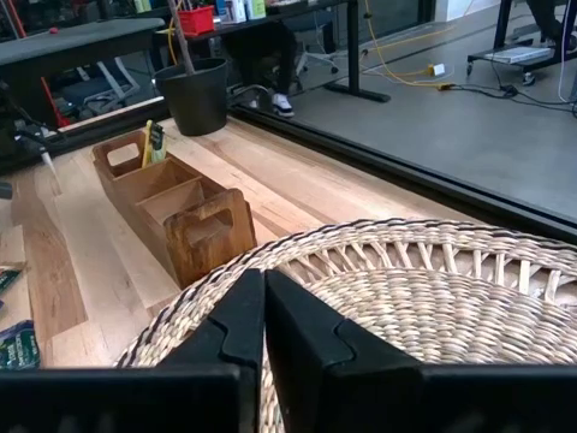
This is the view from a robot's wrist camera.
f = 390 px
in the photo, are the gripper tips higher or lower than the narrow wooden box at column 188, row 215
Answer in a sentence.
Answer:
The gripper tips are lower in the photo.
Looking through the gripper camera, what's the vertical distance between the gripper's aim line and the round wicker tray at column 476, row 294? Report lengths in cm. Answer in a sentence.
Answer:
Offset is 8.3 centimeters down.
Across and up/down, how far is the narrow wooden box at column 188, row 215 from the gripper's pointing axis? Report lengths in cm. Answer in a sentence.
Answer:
Shift 4.6 centimeters left and 5.4 centimeters down.
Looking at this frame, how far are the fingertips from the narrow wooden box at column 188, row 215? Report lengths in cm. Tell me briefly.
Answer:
Estimated at 21.0 centimeters.
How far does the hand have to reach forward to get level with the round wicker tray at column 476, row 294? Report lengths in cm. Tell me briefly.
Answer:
12.8 centimeters more.
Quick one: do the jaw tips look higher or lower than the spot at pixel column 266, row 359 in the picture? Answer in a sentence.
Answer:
In the picture, the jaw tips appear higher than the spot at pixel column 266, row 359.
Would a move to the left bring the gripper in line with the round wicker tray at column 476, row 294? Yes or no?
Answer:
no
